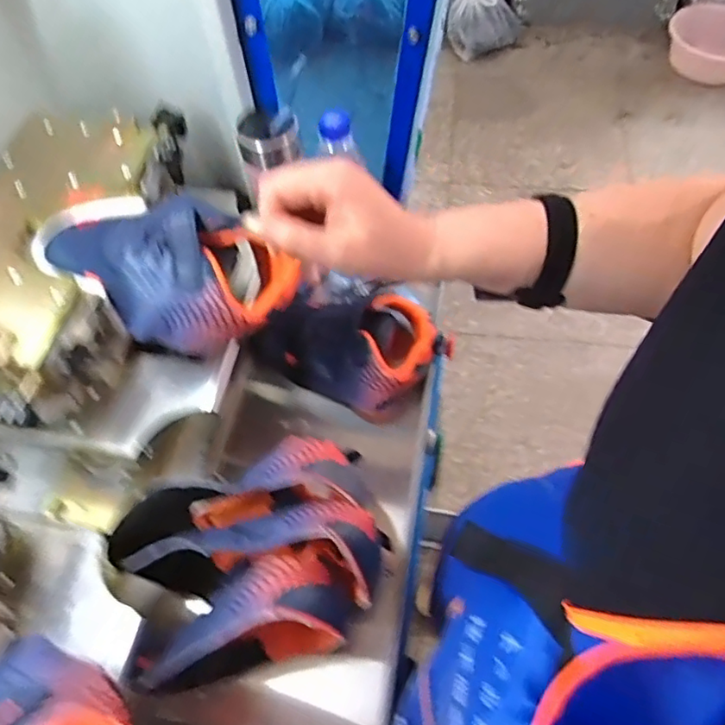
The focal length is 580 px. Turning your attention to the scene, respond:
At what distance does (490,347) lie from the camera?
160.1cm

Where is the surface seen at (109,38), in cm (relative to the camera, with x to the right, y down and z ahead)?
(-25.5, -32.7, 58.0)

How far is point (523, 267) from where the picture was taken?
395mm

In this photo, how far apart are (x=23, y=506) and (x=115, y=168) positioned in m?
0.37

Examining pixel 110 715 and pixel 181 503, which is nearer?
pixel 110 715

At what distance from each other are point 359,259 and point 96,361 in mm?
287

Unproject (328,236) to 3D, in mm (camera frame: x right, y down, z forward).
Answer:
(-22, -80, 366)

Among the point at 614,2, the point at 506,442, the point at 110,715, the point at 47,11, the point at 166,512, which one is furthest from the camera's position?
the point at 614,2

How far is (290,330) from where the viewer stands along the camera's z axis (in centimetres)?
67.1

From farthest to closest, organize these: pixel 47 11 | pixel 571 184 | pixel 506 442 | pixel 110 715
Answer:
pixel 571 184 > pixel 506 442 > pixel 47 11 > pixel 110 715

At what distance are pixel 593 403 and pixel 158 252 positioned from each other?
1.33 m

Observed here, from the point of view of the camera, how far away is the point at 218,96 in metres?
0.61

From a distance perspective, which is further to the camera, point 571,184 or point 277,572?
point 571,184

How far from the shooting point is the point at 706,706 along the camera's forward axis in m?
0.18

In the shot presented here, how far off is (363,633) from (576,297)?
0.39 metres

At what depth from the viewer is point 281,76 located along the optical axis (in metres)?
2.43

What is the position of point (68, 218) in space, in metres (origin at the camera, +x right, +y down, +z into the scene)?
(-0.262, -0.128, 0.513)

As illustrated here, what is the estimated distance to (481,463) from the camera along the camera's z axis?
57.26 inches

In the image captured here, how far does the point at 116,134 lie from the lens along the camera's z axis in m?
0.54

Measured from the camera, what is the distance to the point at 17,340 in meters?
0.43

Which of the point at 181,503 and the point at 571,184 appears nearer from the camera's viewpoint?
the point at 181,503

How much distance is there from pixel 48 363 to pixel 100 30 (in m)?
0.36

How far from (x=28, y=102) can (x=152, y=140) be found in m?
0.17
